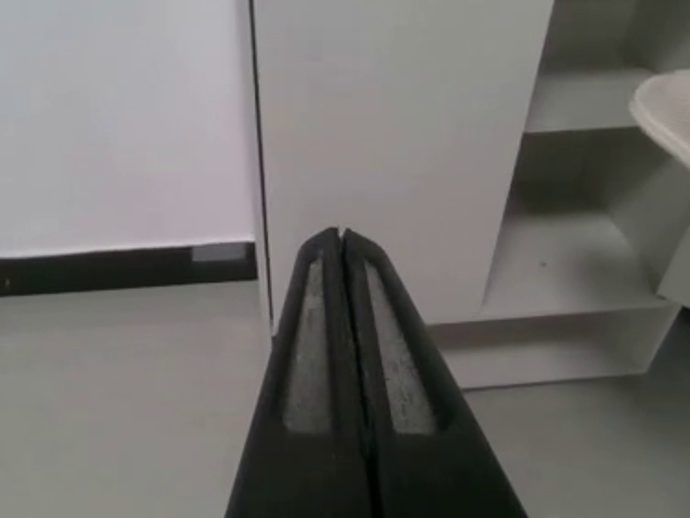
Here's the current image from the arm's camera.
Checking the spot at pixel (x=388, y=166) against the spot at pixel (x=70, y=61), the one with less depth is the spot at pixel (x=388, y=166).
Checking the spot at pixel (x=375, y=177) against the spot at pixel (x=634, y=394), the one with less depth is the spot at pixel (x=375, y=177).
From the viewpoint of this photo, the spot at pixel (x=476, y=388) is 75.8 centimeters away.
